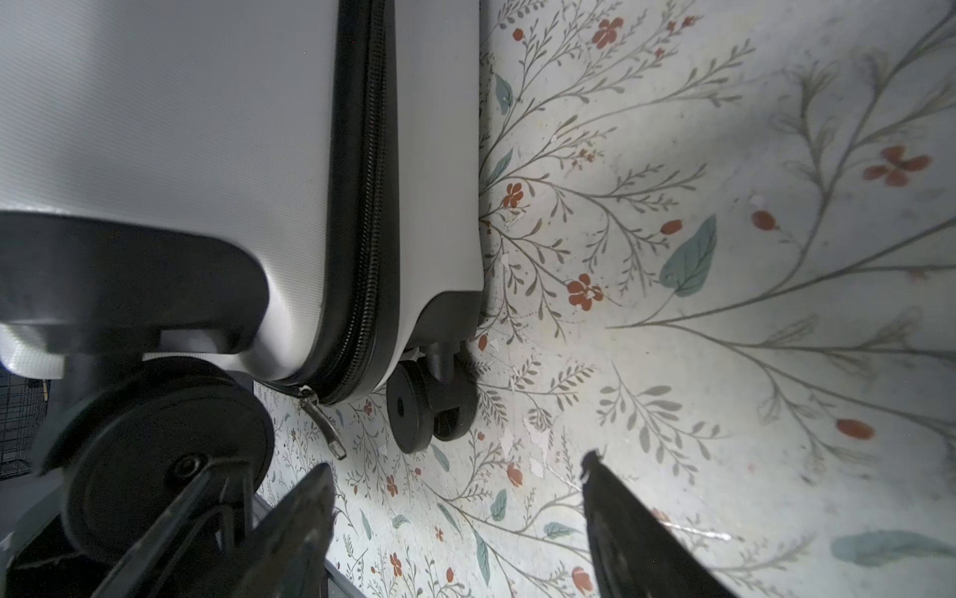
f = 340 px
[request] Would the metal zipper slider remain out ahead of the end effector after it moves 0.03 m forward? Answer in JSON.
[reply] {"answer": true}
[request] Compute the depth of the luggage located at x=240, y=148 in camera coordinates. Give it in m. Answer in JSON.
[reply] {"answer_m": 0.117}
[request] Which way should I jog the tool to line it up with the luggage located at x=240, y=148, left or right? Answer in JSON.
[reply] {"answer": "left"}
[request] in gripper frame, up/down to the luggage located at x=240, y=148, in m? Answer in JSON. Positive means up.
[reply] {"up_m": 0.076}
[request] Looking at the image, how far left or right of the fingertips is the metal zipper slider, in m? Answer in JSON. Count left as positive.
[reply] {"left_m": 0.073}
